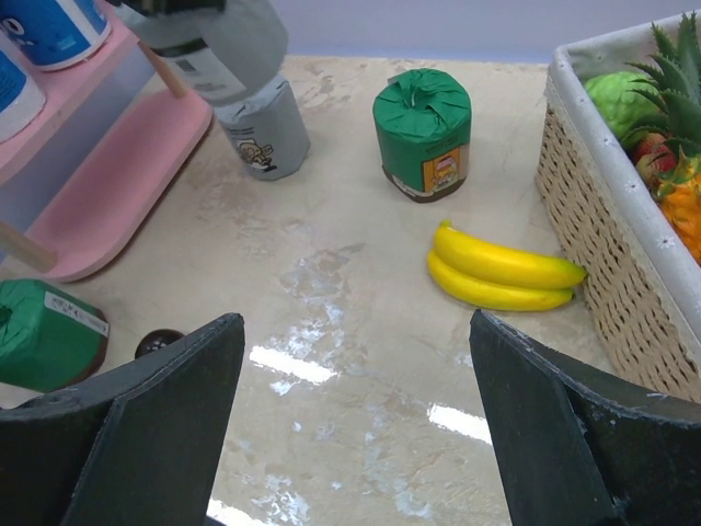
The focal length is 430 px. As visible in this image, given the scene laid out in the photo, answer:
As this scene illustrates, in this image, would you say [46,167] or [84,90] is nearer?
[84,90]

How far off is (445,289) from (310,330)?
0.527 ft

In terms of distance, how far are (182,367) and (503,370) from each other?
0.081 meters

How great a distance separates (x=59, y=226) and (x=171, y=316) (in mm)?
264

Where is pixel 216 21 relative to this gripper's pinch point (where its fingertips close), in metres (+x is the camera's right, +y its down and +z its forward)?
(-0.112, -0.216, 0.190)

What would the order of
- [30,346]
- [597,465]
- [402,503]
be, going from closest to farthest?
[597,465]
[402,503]
[30,346]

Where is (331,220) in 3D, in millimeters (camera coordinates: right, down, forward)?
(-37, -65, 574)

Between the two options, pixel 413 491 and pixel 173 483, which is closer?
pixel 173 483

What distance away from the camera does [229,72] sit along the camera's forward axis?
381 millimetres

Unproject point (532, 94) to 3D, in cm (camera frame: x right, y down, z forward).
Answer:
(24.8, -25.0, 61.0)

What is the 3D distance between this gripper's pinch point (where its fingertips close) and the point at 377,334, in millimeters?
336

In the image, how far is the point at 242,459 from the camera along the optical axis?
44.3cm

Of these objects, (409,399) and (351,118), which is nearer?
(409,399)

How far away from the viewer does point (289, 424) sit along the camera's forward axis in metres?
0.451

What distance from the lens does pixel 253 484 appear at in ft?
1.407

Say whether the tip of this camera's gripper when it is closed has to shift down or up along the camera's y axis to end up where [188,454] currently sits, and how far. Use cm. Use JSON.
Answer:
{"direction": "down", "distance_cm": 2.6}

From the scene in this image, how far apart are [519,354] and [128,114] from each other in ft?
2.792

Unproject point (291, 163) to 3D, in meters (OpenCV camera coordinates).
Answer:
(-0.097, -0.153, 0.621)

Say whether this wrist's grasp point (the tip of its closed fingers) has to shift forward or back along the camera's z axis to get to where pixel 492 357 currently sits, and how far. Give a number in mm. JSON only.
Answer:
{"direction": "back", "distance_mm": 25}

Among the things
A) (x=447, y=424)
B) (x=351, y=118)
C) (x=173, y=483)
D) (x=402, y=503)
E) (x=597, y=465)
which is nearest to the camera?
(x=597, y=465)

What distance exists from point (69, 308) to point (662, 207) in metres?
0.591

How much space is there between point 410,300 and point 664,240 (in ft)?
0.863

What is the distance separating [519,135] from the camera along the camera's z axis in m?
0.579

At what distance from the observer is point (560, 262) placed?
1.380ft

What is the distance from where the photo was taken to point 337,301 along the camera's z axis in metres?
0.512

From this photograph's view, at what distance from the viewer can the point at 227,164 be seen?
26.56 inches

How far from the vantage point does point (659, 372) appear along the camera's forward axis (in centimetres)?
32.3
